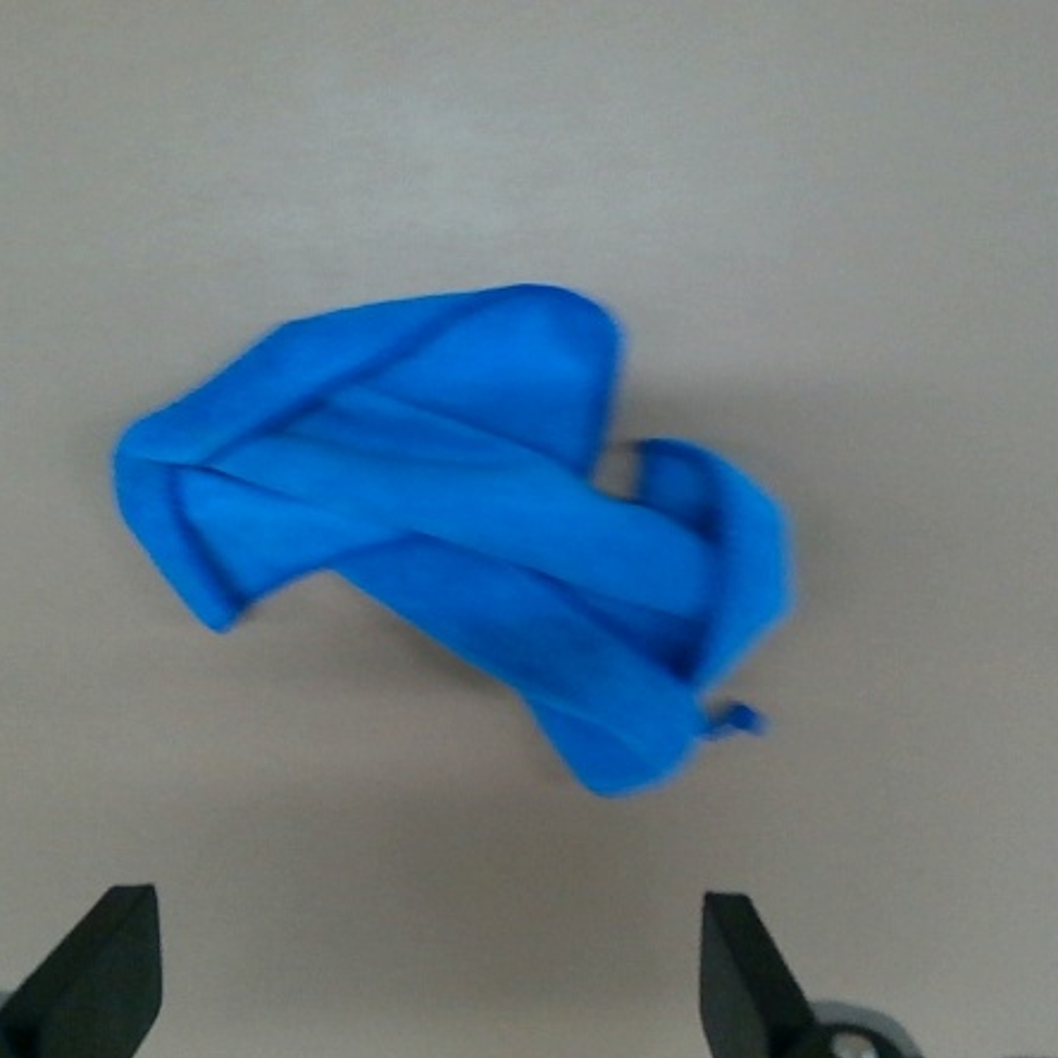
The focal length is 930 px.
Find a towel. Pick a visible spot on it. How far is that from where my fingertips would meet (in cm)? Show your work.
Where the fingertips would meet: pixel (438, 911), depth ≈ 16.4 cm
Towel: pixel (406, 446), depth ≈ 36.0 cm
Forward = object depth - fingertip depth = 36.0 - 16.4 = 19.6 cm
Right of the fingertips ≈ -2.5 cm
Down from the fingertips ≈ -11.0 cm
Total distance = √(forward² + right² + down²) = √(19.6² + (-2.5)² + (-11.0)²) = 22.6 cm
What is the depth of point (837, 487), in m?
0.374
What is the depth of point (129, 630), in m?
0.393
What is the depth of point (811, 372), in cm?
36.0
